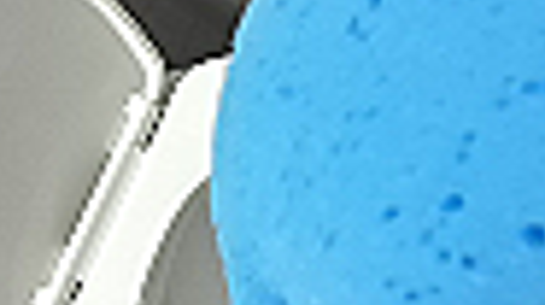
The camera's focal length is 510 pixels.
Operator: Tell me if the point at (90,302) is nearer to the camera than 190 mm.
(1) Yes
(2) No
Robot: (2) No
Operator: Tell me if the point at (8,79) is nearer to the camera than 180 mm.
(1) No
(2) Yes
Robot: (1) No
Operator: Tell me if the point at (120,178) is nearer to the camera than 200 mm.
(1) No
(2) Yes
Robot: (1) No
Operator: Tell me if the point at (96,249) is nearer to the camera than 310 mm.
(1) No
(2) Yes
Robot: (1) No
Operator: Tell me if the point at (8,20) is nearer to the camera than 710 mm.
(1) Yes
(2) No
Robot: (1) Yes
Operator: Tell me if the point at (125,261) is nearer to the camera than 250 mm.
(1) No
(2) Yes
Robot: (1) No
